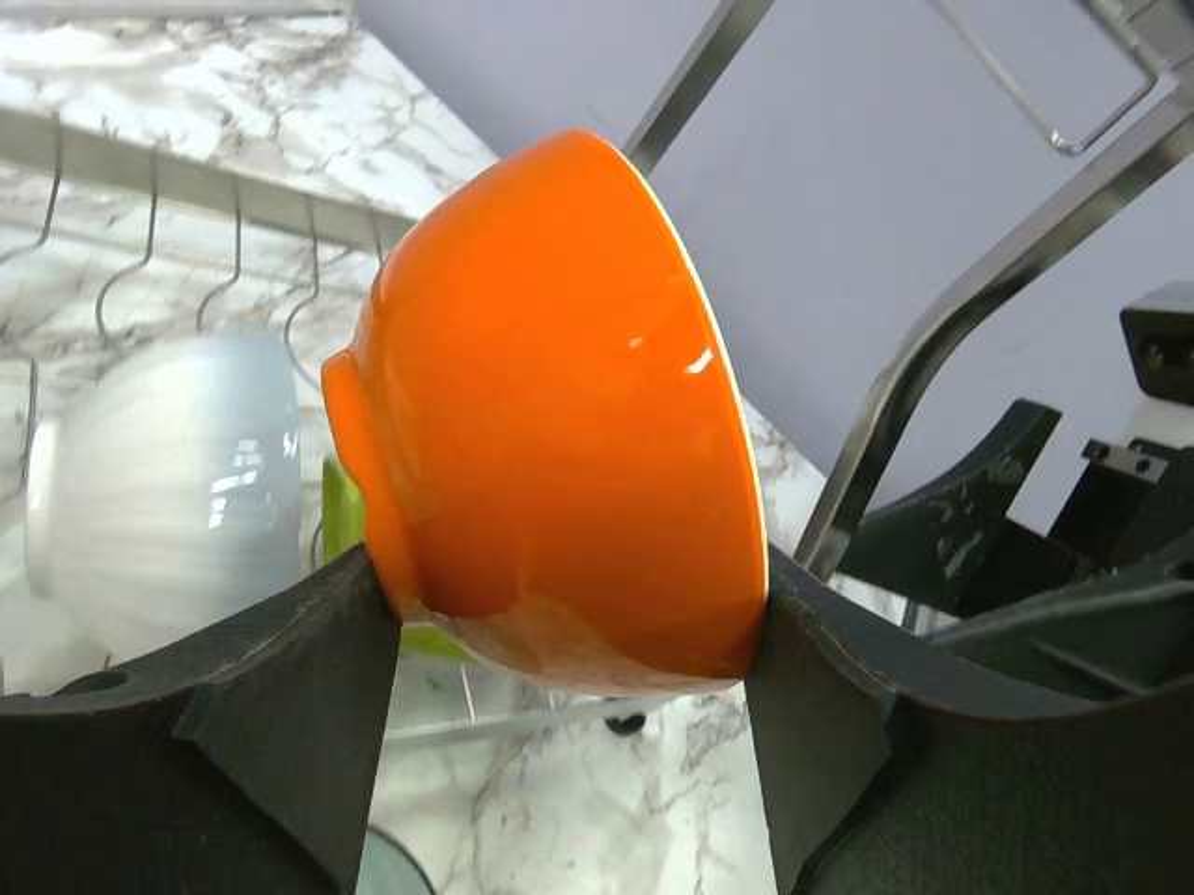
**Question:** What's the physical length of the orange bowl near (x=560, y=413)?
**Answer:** I'd put the orange bowl near (x=560, y=413) at 9.0 cm.

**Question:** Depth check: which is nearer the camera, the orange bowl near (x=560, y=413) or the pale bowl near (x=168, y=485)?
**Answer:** It looks like the orange bowl is nearer.

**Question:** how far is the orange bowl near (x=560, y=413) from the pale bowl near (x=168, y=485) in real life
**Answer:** Looks like 14.3 cm.

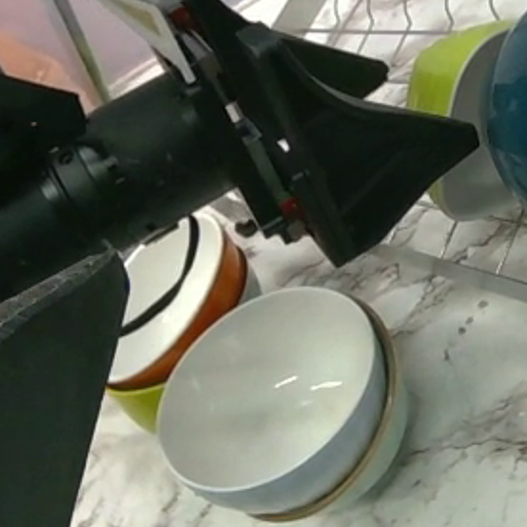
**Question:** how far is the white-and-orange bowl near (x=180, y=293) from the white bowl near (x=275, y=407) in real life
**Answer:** Looks like 8.8 cm.

